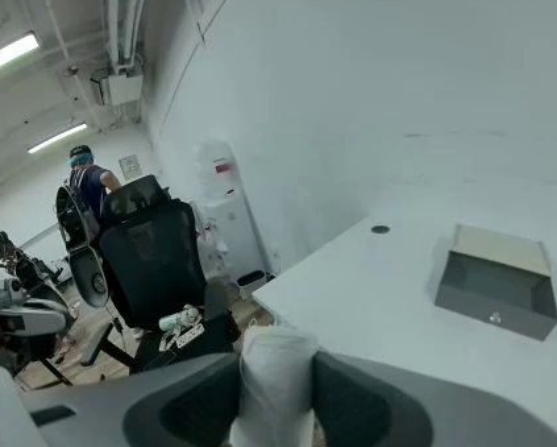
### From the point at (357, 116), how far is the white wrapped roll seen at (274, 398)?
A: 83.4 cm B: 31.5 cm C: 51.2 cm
A

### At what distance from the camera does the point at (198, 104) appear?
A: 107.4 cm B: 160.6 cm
B

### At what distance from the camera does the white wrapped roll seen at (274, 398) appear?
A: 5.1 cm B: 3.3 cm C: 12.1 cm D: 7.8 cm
D

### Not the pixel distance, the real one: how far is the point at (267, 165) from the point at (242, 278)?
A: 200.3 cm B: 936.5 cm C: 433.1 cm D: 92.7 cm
D

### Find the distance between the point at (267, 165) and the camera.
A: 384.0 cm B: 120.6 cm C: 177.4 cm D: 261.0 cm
B

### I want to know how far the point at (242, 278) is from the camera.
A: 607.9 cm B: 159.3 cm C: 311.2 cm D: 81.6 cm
B

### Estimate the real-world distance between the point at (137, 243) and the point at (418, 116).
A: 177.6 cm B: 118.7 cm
B

